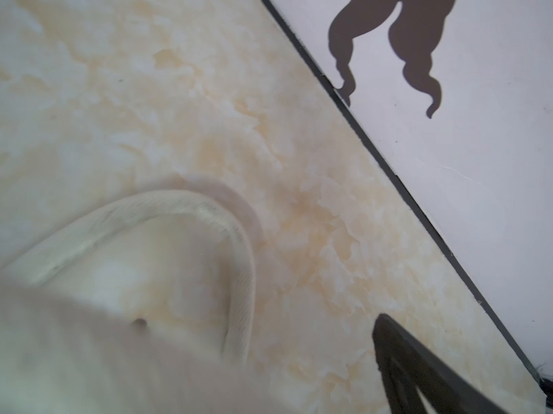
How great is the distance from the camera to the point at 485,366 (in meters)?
0.306

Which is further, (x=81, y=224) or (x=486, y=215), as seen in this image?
(x=486, y=215)

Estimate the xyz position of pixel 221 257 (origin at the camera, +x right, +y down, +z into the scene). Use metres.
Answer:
(-0.039, 0.032, 0.160)

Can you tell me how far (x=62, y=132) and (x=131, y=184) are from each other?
0.146ft

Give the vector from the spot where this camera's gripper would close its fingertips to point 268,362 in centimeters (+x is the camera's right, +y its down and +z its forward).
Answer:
(-0.1, 5.4, 7.0)

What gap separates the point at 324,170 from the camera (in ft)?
0.728

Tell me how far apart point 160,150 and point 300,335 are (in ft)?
0.533

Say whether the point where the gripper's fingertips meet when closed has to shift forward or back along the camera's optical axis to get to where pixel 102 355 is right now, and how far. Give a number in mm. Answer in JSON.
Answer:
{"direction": "back", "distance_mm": 23}

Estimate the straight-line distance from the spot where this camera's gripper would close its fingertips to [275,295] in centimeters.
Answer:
8.2

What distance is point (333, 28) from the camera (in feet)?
0.795

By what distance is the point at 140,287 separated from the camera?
5.25 inches

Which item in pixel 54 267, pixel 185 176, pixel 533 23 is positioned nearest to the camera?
pixel 54 267

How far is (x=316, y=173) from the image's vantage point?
0.712 feet

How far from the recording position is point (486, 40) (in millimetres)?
199

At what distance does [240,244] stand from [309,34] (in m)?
0.228

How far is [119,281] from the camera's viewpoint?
0.422 feet

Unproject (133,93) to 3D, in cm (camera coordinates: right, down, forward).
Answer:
(-9.5, -7.0, 14.6)

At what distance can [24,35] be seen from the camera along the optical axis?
0.395 feet

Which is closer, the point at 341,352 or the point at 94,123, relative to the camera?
the point at 94,123

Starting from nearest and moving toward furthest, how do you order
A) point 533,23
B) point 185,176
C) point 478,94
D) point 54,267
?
point 54,267 → point 185,176 → point 533,23 → point 478,94

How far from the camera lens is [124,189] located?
136 mm

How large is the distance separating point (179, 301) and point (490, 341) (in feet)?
1.295

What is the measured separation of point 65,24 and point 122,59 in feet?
0.110

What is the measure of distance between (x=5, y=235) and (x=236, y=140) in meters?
0.141

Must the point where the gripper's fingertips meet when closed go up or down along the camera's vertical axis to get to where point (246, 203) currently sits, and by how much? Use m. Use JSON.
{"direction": "up", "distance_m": 0.051}

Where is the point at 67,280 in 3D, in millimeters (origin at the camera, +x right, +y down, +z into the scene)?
(-110, 36, 117)
